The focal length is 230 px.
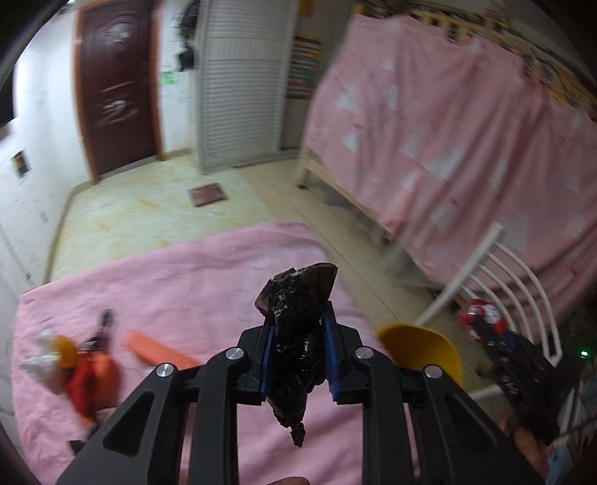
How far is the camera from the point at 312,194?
6.005ft

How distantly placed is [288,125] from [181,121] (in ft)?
3.706

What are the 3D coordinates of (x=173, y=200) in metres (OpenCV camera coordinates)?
(-0.989, -0.424, 1.559)

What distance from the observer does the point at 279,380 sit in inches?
3.52

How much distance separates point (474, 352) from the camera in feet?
3.368

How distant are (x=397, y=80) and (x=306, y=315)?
1418mm

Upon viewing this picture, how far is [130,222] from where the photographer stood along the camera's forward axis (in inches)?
52.69

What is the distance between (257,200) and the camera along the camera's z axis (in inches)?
65.92

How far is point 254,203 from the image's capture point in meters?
1.646

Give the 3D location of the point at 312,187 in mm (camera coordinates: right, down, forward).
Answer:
(108, -567, 1871)

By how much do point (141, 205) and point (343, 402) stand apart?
1.955 m

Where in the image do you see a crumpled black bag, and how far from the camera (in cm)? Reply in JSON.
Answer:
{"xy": [297, 328], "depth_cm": 10.1}

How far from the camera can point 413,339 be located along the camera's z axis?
42.5cm

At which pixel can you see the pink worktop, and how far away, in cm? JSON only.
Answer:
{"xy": [194, 284], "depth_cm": 27.1}

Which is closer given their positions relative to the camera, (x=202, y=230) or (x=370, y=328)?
(x=370, y=328)

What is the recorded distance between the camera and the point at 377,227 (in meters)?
1.321

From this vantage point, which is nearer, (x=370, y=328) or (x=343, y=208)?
(x=370, y=328)

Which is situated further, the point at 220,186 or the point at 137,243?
the point at 220,186

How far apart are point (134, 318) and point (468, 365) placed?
1524 mm
